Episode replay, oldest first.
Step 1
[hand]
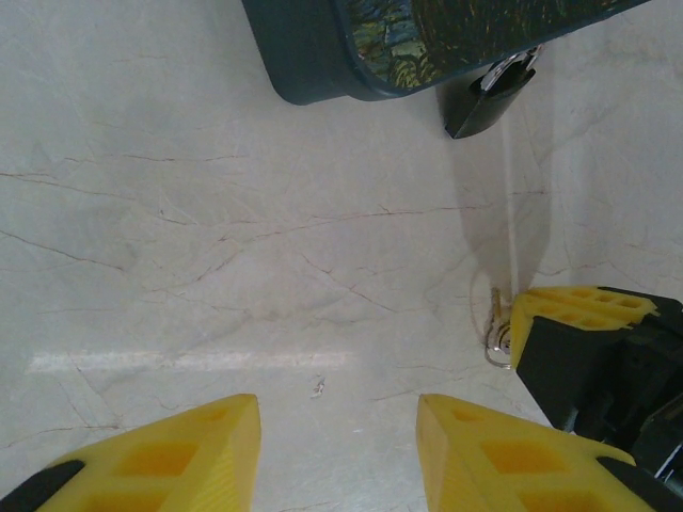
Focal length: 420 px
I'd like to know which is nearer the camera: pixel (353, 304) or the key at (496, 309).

Pixel (353, 304) is the nearer one.

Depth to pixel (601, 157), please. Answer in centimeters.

Close to 24.1 cm.

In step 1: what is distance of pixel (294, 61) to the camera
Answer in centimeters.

Around 12.7 cm.

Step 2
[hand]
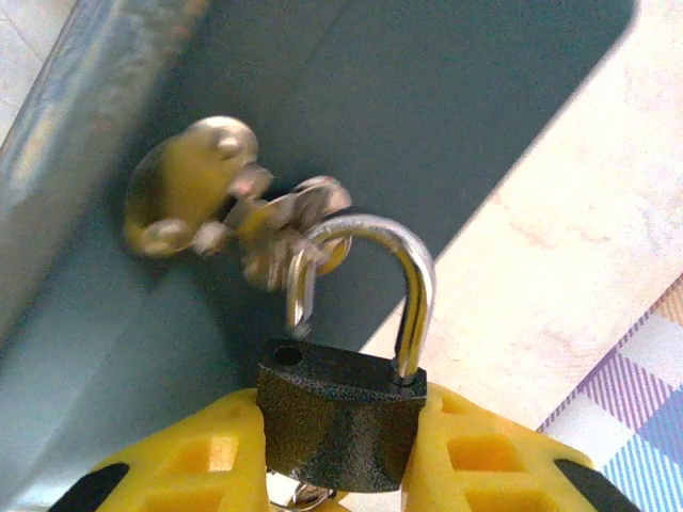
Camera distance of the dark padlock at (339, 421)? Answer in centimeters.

Around 7.5 cm.

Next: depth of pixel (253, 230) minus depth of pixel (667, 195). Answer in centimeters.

Around -40.6 cm, I think.

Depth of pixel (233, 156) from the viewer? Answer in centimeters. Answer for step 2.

I'd estimate 7.3 cm.

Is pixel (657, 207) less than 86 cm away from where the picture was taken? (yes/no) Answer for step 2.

Yes.

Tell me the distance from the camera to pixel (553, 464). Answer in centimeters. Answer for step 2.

6.1 cm, roughly.

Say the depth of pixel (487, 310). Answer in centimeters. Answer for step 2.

Its depth is about 40.8 cm.

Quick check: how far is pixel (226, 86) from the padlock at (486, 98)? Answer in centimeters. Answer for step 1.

~10.1 cm

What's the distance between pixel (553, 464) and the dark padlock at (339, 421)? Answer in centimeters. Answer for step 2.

It's about 3.4 cm.

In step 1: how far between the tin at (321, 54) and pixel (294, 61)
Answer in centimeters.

Straight line: 2.5 cm.

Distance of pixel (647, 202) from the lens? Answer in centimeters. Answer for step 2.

Depth: 46.7 cm.

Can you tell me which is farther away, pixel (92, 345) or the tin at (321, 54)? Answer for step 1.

It's pixel (92, 345).

